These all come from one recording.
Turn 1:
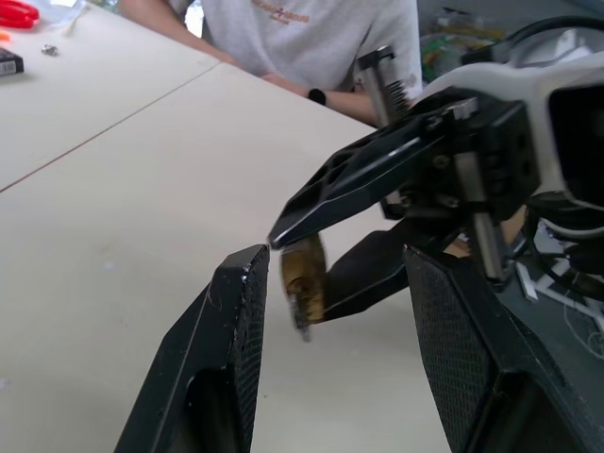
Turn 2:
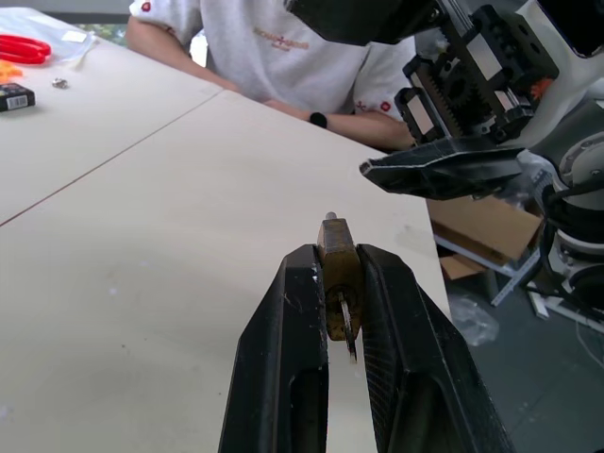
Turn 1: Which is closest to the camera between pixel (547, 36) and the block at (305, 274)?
The block at (305, 274).
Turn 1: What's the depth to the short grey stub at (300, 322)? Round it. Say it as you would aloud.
Twelve centimetres.
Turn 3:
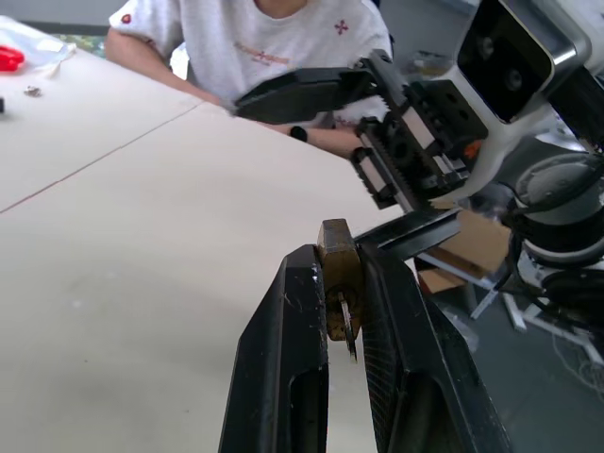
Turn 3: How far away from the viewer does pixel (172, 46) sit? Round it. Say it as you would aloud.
Seventy centimetres.
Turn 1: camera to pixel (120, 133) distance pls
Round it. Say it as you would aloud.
Thirty-six centimetres.
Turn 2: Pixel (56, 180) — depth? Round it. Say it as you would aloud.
Twenty-nine centimetres.
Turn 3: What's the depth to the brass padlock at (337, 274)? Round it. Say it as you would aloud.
Nine centimetres.
